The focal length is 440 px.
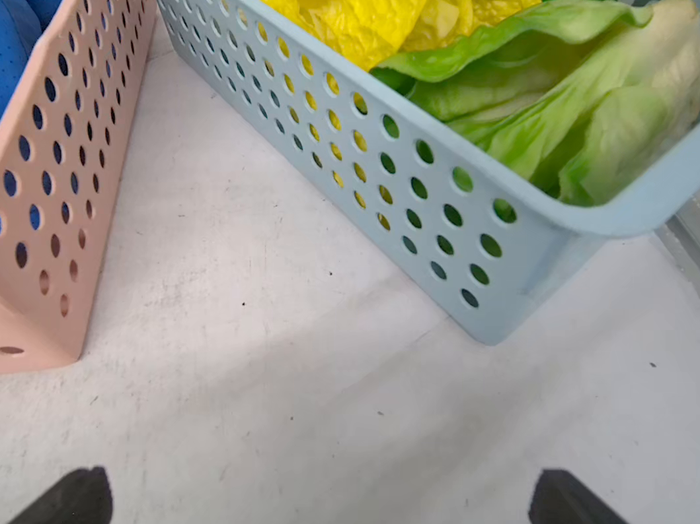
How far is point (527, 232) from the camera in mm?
123

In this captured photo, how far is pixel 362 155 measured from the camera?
16.8 cm

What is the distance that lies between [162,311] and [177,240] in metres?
0.035

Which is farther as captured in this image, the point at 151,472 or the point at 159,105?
the point at 159,105

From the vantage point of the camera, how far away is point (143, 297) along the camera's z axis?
0.191m

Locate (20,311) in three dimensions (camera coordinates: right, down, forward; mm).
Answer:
(-103, 14, 132)

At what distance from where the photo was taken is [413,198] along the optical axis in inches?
6.25

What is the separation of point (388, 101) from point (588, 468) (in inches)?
5.25

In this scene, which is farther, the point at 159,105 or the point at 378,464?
the point at 159,105

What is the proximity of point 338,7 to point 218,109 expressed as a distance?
11.6cm

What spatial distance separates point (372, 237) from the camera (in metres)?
0.205

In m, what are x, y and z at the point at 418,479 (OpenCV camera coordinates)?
(0.022, 0.069, 0.157)

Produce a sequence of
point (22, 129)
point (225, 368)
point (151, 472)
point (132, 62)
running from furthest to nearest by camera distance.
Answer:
point (132, 62), point (225, 368), point (151, 472), point (22, 129)

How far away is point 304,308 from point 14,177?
0.112m

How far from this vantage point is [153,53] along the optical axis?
0.292 metres

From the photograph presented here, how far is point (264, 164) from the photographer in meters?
0.236

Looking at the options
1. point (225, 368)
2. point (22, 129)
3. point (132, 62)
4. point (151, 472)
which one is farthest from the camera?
point (132, 62)

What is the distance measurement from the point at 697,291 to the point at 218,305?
203 mm

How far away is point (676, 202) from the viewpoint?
111mm

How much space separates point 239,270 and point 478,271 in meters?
0.104

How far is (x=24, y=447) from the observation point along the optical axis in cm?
15.7

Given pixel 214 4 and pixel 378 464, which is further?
pixel 214 4

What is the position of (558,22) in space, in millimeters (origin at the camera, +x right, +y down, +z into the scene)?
(68, -74, 148)
